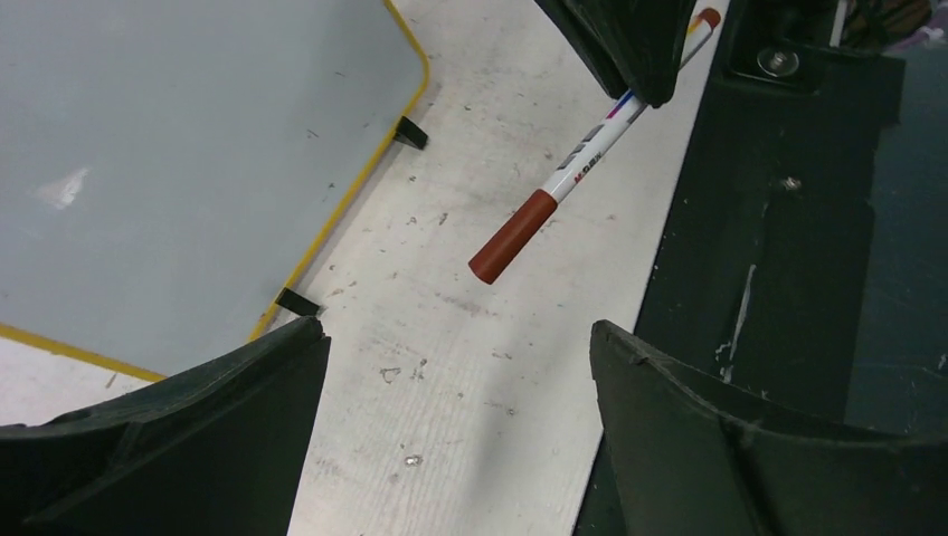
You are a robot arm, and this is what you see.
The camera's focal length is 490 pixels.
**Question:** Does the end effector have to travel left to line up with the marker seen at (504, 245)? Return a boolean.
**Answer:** False

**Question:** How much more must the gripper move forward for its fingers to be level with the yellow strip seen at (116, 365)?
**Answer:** Around 0.050 meters to go.

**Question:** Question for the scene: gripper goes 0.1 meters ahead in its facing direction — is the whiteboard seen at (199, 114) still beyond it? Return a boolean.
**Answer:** True

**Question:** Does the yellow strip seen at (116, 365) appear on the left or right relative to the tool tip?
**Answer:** Left, no doubt.

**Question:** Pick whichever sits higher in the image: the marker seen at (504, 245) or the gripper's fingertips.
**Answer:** The marker seen at (504, 245) is higher in the image.

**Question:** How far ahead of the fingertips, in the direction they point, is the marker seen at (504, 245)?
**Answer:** That'd be 0.043 meters.

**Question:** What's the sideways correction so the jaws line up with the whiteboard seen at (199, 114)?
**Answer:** I'd say 0.151 meters to the left.

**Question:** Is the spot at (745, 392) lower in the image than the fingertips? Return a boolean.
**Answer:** True.

